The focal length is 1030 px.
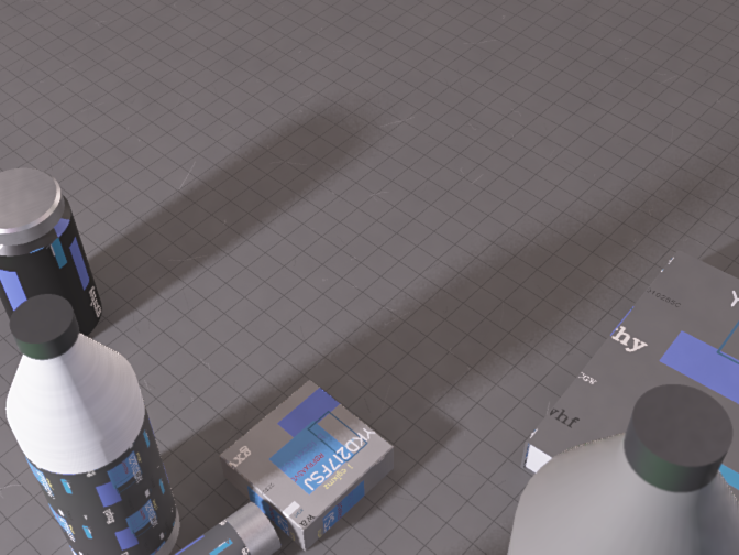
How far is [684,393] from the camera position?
0.331 metres

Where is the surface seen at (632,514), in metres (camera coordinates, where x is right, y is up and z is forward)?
(0.085, -0.076, 0.338)

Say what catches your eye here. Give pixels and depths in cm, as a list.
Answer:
- jar (33, 242): 65.3 cm
- box (307, 463): 64.1 cm
- bottle (88, 436): 50.9 cm

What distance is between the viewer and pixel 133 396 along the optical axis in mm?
528

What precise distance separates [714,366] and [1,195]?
1.557 ft

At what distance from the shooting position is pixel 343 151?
2.849ft

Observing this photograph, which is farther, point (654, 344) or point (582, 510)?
point (654, 344)

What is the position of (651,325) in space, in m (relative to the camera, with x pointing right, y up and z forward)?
(0.189, -0.032, 0.704)

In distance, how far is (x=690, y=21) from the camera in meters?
0.979

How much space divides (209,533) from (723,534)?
1.123 ft

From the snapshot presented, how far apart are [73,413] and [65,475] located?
0.043 meters

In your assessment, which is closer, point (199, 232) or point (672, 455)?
point (672, 455)

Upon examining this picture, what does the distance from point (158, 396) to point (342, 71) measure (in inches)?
14.78

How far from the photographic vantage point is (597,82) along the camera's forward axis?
0.923 meters

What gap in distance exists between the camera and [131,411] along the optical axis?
524mm

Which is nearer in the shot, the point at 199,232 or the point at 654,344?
the point at 654,344

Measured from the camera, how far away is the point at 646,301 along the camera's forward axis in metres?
0.717

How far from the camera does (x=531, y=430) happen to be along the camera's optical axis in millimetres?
688
